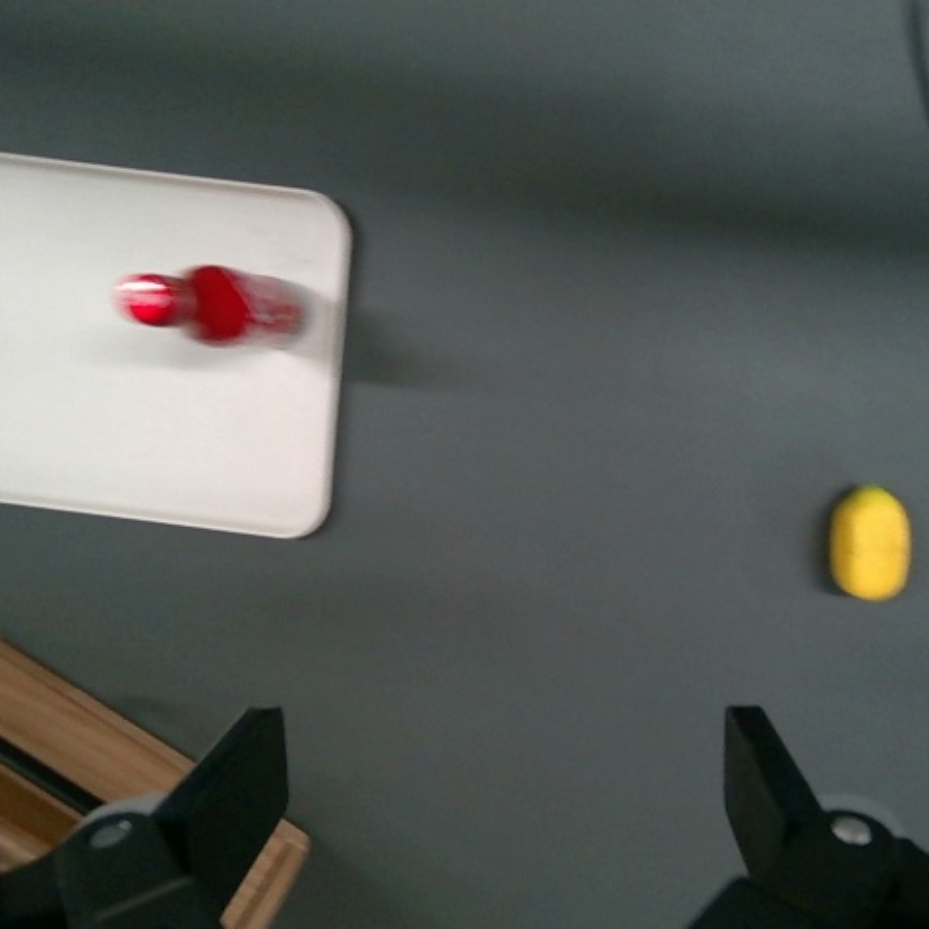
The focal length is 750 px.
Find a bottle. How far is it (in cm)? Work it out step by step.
Pixel: (221, 304)
Endpoints: (209, 266), (209, 341)
Size in the image = 341 − 266 = 75 px
Real size ≈ 4.5 cm
Depth = focal length × real size / size in the image = 750 × 4.5 / 75 = 45.0 cm
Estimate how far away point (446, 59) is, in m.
0.546
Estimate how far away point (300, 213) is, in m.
0.563
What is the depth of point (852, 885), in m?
0.084
